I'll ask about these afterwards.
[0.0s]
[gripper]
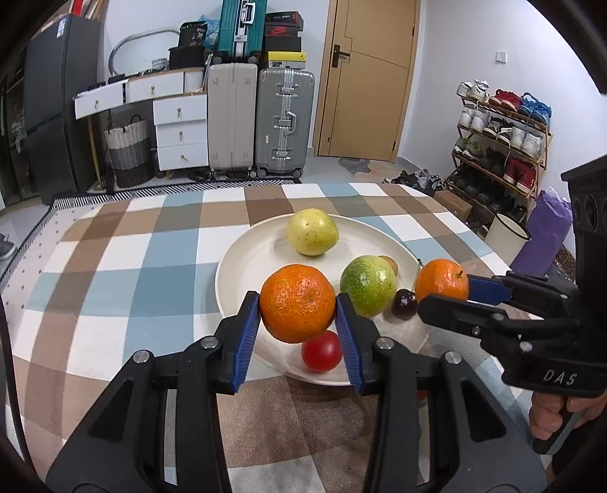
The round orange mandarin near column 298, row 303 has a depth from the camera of 0.104 m.
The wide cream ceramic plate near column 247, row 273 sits 0.216 m from the camera.
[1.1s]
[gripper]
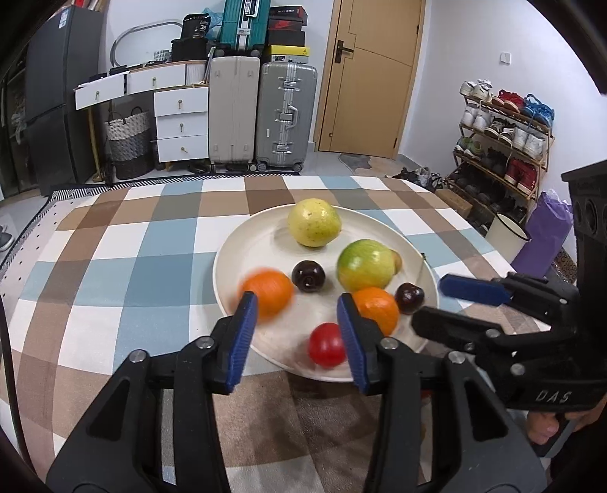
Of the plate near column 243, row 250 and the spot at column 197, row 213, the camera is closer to the plate near column 243, row 250.
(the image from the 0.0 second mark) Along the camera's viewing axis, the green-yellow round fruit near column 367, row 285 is 0.166 m out.
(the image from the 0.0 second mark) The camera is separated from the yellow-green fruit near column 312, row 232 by 0.222 m.
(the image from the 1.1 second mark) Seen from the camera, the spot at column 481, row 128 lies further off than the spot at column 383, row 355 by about 0.888 m.
